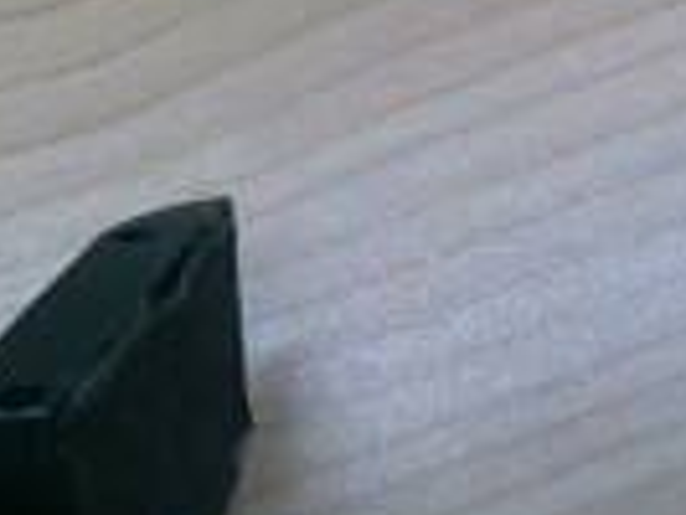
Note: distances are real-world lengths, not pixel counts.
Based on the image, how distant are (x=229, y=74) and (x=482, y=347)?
1.75 inches

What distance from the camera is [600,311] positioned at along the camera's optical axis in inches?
4.44

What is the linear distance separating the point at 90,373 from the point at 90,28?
0.076m

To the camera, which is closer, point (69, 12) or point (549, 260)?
point (549, 260)

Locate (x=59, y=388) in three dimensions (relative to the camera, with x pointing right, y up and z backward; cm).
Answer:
(-1.6, -0.8, -6.8)

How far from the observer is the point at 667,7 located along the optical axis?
12.9 centimetres

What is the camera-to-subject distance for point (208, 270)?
8.6 cm

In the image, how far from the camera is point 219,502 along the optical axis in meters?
0.091

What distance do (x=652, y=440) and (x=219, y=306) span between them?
0.045m

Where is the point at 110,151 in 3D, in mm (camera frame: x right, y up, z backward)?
(-25, 12, -128)

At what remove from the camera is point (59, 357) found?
0.236 ft

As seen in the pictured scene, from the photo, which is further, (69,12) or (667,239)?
(69,12)

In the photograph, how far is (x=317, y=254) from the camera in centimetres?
11.9

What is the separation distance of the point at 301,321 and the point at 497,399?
22mm

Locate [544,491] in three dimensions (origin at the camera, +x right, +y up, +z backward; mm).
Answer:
(19, -22, -105)

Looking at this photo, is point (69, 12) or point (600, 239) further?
point (69, 12)

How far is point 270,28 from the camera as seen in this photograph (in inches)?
5.26

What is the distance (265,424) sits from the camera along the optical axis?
4.40 inches

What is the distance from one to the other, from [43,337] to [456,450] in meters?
0.047

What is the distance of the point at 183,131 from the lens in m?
0.128
